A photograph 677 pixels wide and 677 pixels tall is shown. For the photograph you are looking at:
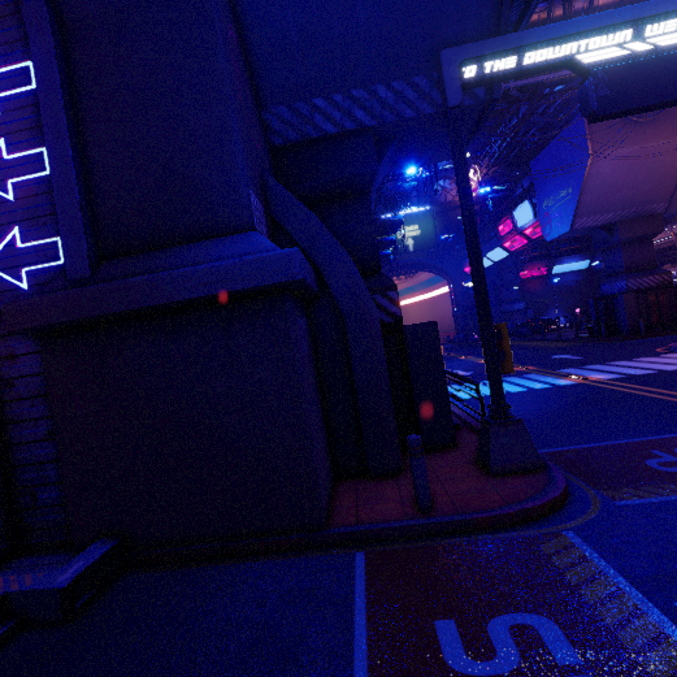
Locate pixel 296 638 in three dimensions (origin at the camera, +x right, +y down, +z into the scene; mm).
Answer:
(-415, 2918, 3968)

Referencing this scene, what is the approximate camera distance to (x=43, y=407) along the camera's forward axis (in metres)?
6.40

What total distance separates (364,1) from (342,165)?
288cm

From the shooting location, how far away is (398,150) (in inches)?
430

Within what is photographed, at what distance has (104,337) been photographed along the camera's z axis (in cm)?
598

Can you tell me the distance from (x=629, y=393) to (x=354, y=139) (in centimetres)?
1044

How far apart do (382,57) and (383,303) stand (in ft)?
16.2

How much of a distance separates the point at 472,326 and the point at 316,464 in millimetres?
48875

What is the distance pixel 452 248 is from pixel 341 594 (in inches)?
2241

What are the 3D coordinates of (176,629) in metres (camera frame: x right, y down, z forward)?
(-1.76, 3.14, 4.31)

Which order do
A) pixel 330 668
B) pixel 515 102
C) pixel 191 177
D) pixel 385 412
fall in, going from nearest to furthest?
pixel 330 668, pixel 191 177, pixel 385 412, pixel 515 102

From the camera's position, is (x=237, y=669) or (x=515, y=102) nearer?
(x=237, y=669)

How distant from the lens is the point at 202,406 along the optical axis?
19.4ft

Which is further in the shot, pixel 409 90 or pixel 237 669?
pixel 409 90

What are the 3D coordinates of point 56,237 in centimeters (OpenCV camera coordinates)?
(-454, -162, 640)

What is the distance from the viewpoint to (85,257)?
20.2 ft

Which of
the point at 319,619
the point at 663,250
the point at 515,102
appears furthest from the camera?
the point at 663,250

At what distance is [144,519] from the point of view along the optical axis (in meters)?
5.95

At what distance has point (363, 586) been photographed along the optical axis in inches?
185

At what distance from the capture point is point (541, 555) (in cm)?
489

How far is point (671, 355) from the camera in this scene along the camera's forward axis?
18.4m

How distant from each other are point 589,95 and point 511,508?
6.73 meters

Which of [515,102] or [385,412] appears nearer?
[385,412]
